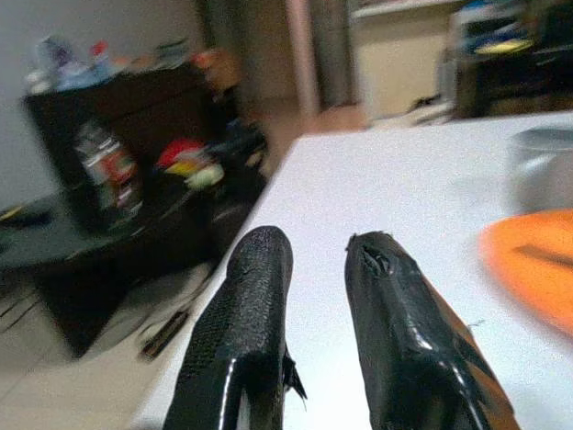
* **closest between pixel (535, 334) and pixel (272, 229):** pixel (272, 229)
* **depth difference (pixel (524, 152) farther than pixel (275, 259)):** 11.6in
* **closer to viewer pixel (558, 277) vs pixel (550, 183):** pixel (558, 277)
